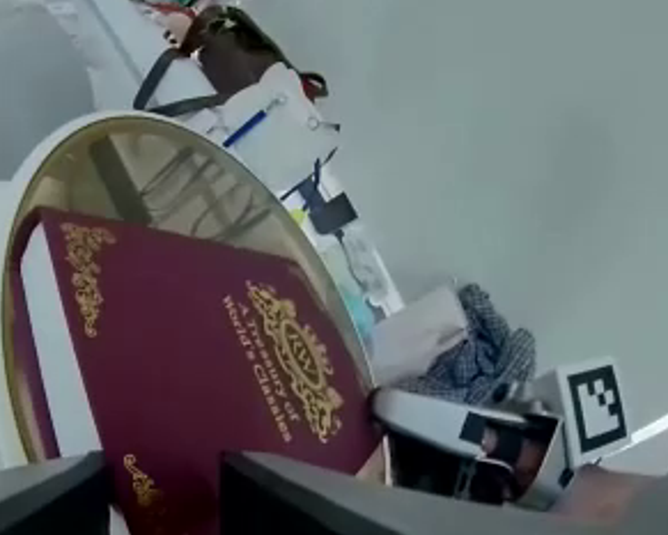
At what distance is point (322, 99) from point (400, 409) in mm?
857

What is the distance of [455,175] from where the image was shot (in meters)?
0.867

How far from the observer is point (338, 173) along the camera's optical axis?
92.8 centimetres

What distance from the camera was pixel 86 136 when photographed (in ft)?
0.785

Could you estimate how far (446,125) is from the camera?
85.6 centimetres

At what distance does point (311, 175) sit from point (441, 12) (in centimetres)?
55.5

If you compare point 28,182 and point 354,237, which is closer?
point 28,182

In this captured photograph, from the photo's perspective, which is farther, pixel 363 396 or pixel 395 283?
pixel 395 283

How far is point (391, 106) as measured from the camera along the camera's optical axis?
0.878 m

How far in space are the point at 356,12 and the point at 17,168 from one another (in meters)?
0.923

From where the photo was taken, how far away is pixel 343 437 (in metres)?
0.202

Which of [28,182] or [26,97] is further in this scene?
[26,97]

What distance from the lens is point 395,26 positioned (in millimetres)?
847

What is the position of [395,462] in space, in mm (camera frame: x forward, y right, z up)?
(252, 54, -140)

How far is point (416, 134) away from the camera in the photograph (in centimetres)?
87.4

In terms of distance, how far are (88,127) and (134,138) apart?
9.0 cm

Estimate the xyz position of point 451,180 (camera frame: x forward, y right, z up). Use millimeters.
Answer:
(869, 280, 201)

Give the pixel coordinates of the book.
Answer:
[203,370]
